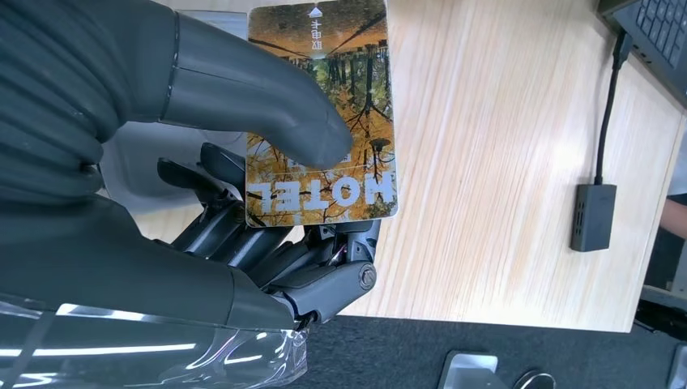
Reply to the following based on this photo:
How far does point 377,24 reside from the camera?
11.9 centimetres

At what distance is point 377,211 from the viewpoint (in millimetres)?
121

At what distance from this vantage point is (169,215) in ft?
0.661

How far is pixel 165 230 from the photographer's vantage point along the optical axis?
20.2 cm

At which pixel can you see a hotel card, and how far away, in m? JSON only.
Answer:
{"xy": [369, 121], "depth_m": 0.119}
